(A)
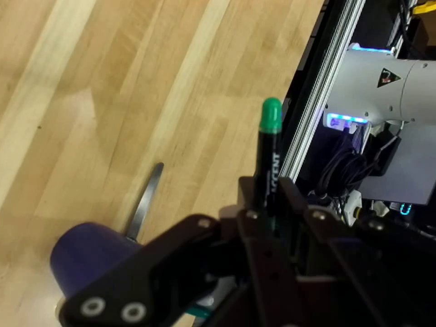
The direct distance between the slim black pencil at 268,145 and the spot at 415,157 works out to 99.0 centimetres.
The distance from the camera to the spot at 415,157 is 97.3 centimetres.
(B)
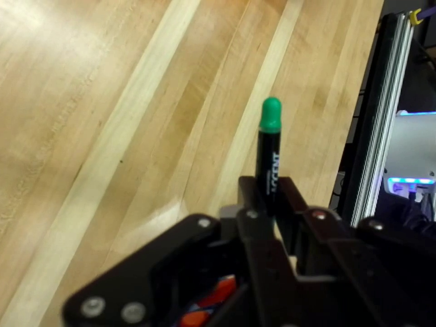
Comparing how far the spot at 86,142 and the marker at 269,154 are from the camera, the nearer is the marker at 269,154.
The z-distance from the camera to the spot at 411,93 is 78.0 centimetres.
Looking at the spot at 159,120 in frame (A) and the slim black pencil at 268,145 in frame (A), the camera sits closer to the slim black pencil at 268,145 in frame (A).
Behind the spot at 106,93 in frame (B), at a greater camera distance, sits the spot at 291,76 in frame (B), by 15.6 centimetres.
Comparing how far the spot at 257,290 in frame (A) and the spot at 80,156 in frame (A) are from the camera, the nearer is the spot at 257,290 in frame (A).
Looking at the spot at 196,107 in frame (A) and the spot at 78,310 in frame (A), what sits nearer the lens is the spot at 78,310 in frame (A).
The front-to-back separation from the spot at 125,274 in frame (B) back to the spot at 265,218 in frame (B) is 3.4 centimetres.
